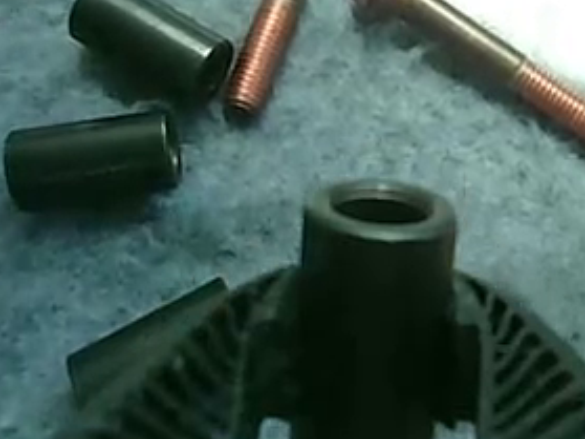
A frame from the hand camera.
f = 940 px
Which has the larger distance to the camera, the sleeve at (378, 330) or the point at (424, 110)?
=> The point at (424, 110)
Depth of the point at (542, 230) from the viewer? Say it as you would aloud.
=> Twenty-one centimetres
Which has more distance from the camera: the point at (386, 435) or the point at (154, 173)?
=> The point at (154, 173)
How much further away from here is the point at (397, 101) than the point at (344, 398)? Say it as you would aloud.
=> Ten centimetres
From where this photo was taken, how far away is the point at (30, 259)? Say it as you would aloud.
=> Twenty-two centimetres
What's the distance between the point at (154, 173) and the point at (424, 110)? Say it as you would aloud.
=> Six centimetres
